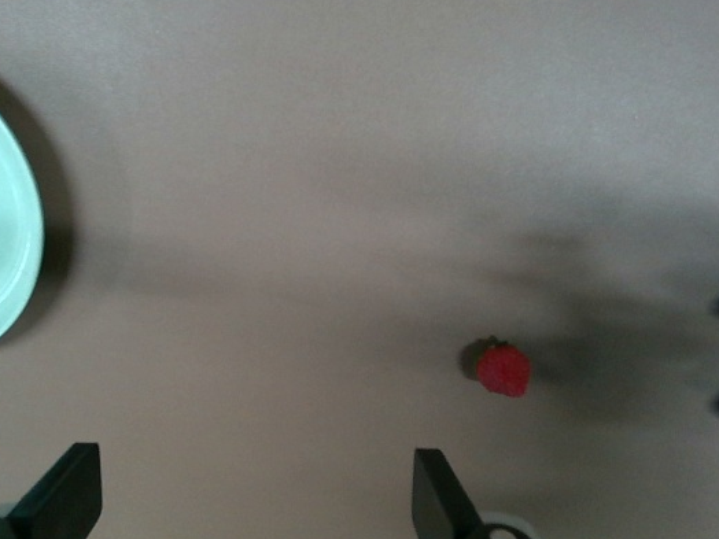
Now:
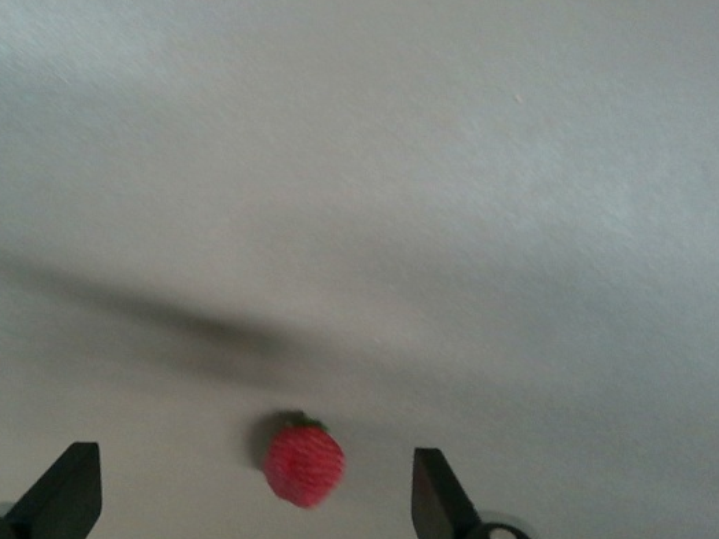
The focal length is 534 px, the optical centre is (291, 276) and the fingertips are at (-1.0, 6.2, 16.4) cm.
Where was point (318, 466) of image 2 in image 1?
[517, 370]
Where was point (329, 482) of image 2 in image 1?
[526, 379]
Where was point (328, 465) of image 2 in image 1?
[523, 369]
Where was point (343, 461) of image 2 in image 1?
[526, 368]
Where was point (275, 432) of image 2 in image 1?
[480, 352]
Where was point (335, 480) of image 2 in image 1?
[529, 378]
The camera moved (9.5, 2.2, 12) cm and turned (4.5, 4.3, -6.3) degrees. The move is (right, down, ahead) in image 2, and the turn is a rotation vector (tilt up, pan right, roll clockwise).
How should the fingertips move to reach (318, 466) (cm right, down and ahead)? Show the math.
In image 1: (517, 370)
Lens distortion: small
Without the rotation = (517, 370) rotated by (-4.5, -4.3, 6.3) degrees = (461, 433)
Parallax in x = 461 − 318 = 143 px
Pixels from centre = 461 − 291 = 170 px
Depth = (focal length × move right − pixels from centre × move ahead) / parallax = (534 × 9.5 − 170 × 12) / 143 = (5073 − 2040) / 143 = 3033 / 143 = 21.2 cm
Right of the camera = (x − centre x) × depth / focal length = (318 − 291) × 21.2 / 534 = 1.1 cm
Down from the camera = (y − centre y) × depth / focal length = (466 − 276) × 21.2 / 534 = 7.5 cm
From the fingertips = (right, down, depth) − fingertips = (1.1, 7.5, 21.2) − (-1.0, 6.2, 16.4) = (2.1, 1.3, 4.8) cm
Between the fingers? no
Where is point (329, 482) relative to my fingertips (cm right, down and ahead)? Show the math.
In image 1: (526, 379)
Lens distortion: small
Without the rotation = (526, 379) rotated by (-4.5, -4.3, 6.3) degrees = (469, 443)
Parallax in x = 469 − 329 = 140 px
Pixels from centre = 469 − 291 = 178 px
Depth = (focal length × move right − pixels from centre × move ahead) / parallax = (534 × 9.5 − 178 × 12) / 140 = (5073 − 2136) / 140 = 2937 / 140 = 21.0 cm
Right of the camera = (x − centre x) × depth / focal length = (329 − 291) × 21.0 / 534 = 1.5 cm
Down from the camera = (y − centre y) × depth / focal length = (482 − 276) × 21.0 / 534 = 8.1 cm
From the fingertips = (right, down, depth) − fingertips = (1.5, 8.1, 21.0) − (-1.0, 6.2, 16.4) = (2.5, 1.9, 4.6) cm
Between the fingers? no
